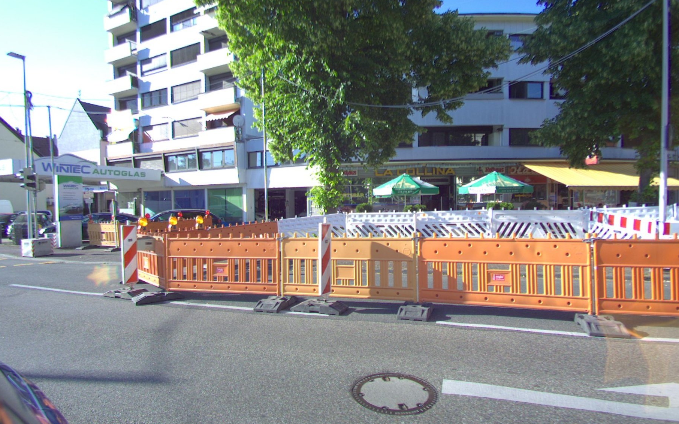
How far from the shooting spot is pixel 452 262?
208 inches

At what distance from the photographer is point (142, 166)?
96.4ft

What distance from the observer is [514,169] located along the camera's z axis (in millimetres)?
21690

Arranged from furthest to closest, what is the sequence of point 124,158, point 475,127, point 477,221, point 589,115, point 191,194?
point 124,158 → point 191,194 → point 475,127 → point 589,115 → point 477,221

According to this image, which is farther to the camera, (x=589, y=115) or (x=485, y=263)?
(x=589, y=115)

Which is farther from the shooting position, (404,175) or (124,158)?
(124,158)

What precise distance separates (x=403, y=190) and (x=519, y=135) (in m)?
9.75

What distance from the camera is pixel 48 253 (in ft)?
45.3

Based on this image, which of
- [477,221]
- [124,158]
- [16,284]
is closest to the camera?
[16,284]

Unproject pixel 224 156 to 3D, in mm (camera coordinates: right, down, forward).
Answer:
(-7890, -3678, 25282)

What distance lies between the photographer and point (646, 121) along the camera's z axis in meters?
10.8

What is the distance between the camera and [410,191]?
16910mm

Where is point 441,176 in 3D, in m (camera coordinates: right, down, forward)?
(6.09, -2.08, 22.52)

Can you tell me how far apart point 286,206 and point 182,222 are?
47.3 ft

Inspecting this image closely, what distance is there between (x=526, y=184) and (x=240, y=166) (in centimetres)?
1701

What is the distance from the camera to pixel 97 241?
15.4 meters

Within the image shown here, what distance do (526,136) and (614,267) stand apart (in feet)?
63.7

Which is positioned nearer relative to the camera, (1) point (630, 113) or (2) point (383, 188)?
(1) point (630, 113)

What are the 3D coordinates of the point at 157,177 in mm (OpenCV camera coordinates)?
(-13509, -2502, 27228)

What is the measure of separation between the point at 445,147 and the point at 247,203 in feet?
43.5

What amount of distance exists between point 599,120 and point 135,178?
26278 millimetres

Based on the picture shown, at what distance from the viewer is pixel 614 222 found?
907cm

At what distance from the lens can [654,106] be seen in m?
10.7
